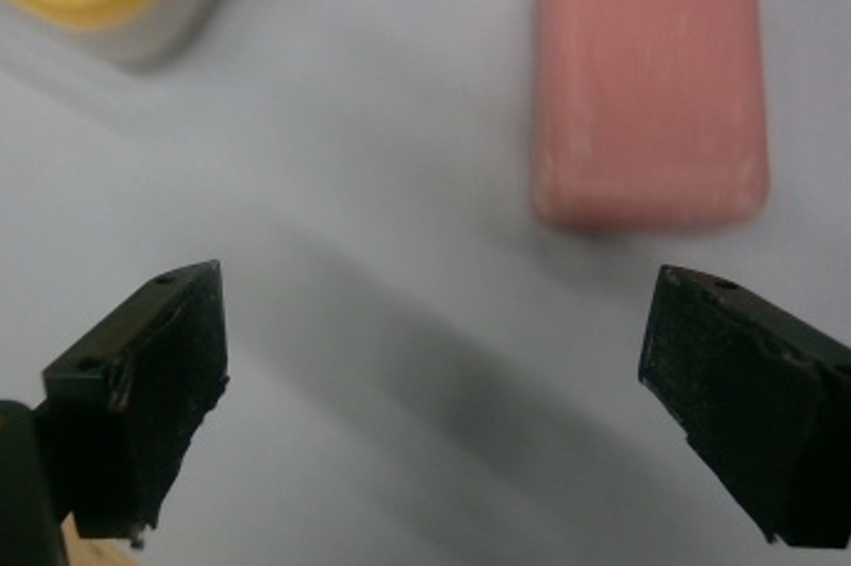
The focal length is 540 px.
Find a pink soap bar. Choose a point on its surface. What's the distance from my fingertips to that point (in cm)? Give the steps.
Where the fingertips would meet: at (422, 300), depth ≈ 11.2 cm
Pink soap bar: at (651, 119), depth ≈ 12.5 cm
Ahead = object depth - fingertip depth = 12.5 - 11.2 = 1.3 cm
Right of the fingertips ≈ 5.5 cm
Down from the fingertips ≈ -4.1 cm
Straight-line distance = √(ahead² + right² + down²) = √(1.3² + 5.5² + (-4.1)²) = 7.0 cm
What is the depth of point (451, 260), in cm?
15.4
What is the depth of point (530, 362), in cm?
14.7
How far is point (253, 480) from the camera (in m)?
0.148
